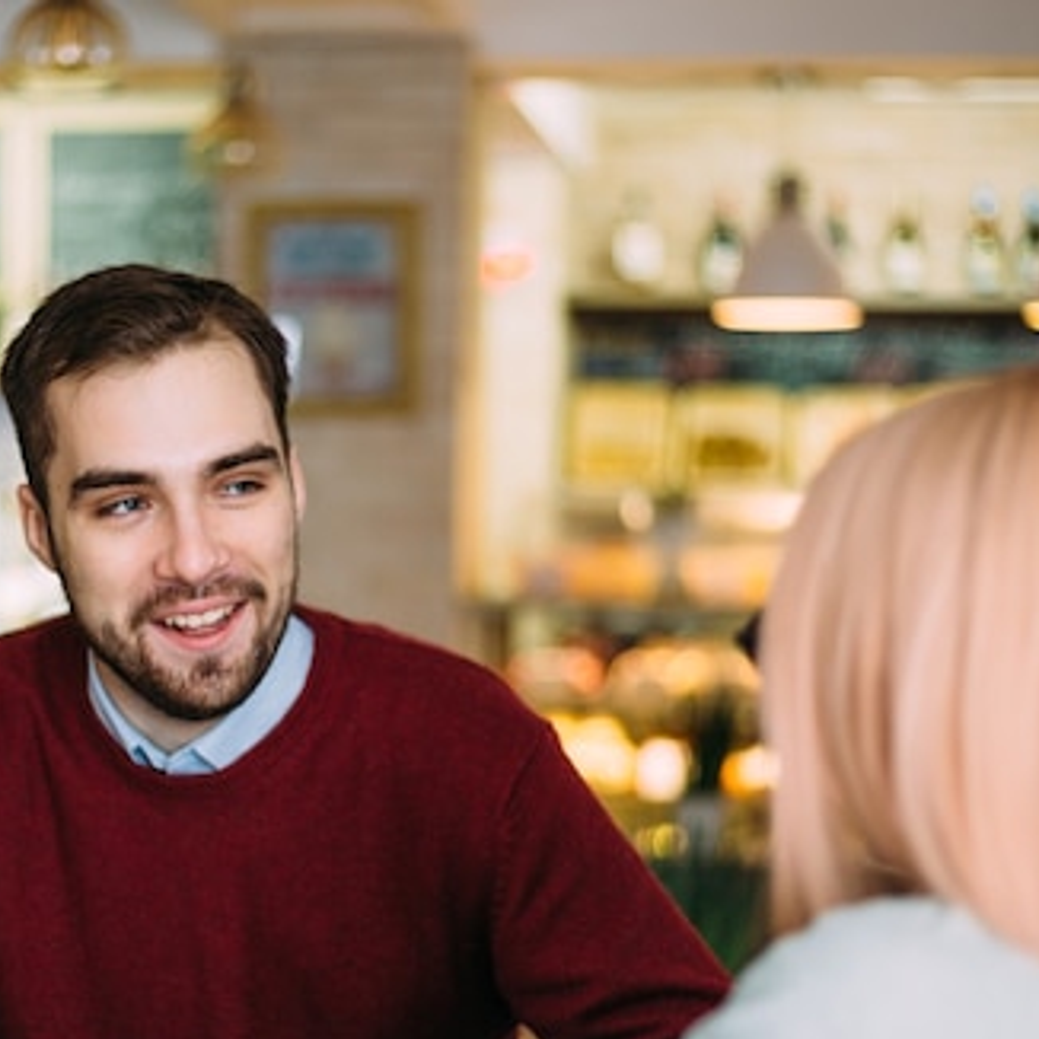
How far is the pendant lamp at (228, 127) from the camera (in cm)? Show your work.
Opposite edges: (232, 65), (232, 174)
Actual size ≈ 25.2 cm
Size in the image = 174 − 65 = 109 px
Focal length ≈ 2540 px
Depth = focal length × actual size / size in the image = 2540 × 25.2 / 109 = 587.2 cm
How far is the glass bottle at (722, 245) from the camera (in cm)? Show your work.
Opposite edges: (724, 207), (707, 294)
Actual size ≈ 29.8 cm
Size in the image = √((724 − 707)² + (294 − 207)²) = 89 px
Depth = focal length × actual size / size in the image = 2540 × 29.8 / 89 = 850.5 cm
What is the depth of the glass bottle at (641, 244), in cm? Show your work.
Opposite edges: (639, 189), (639, 286)
Actual size ≈ 32.9 cm
Size in the image = 286 − 189 = 97 px
Depth = focal length × actual size / size in the image = 2540 × 32.9 / 97 = 861.5 cm
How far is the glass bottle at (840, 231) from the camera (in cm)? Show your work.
Opposite edges: (831, 197), (849, 264)
Actual size ≈ 23.1 cm
Size in the image = √((849 − 831)² + (264 − 197)²) = 69 px
Depth = focal length × actual size / size in the image = 2540 × 23.1 / 69 = 850.3 cm
